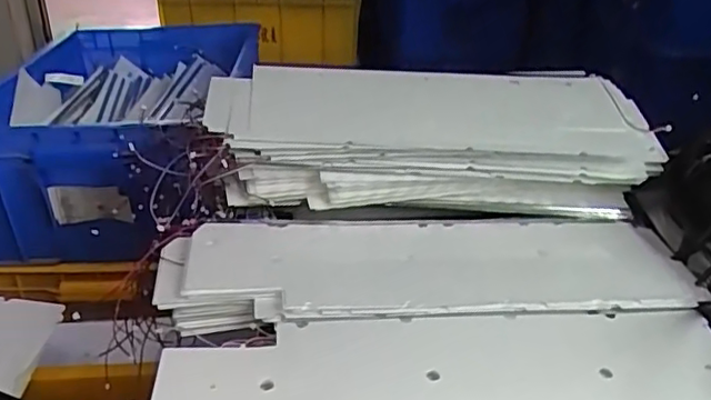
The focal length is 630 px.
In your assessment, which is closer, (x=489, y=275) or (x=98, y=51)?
(x=489, y=275)

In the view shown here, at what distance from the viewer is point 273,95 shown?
0.697 metres

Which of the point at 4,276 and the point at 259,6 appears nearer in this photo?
the point at 4,276

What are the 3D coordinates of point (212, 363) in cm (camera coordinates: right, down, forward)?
(-10.2, 11.7, 45.0)

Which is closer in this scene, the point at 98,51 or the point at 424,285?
the point at 424,285

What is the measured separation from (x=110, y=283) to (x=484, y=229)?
52.8cm

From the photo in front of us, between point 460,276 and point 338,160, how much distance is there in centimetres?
16.9

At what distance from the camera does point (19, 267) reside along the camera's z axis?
838 millimetres

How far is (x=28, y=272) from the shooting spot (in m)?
0.842

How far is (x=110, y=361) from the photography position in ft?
2.174

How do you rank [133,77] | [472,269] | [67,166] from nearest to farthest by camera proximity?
[472,269] < [67,166] < [133,77]

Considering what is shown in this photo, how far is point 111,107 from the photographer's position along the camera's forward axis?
1.137 m

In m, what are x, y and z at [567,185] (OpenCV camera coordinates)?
(0.220, -0.016, 0.656)

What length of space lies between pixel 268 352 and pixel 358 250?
0.558 feet

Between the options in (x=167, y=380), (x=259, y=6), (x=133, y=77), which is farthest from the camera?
(x=259, y=6)

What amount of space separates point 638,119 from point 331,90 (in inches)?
13.44

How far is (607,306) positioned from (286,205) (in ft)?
1.026

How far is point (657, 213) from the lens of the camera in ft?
2.352

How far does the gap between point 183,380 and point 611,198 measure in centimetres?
47.1

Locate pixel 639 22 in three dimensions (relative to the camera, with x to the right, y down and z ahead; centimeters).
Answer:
(57.2, -35.7, 127.0)

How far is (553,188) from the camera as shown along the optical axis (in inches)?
25.90

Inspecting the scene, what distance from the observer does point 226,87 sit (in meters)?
0.663

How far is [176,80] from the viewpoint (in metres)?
1.140
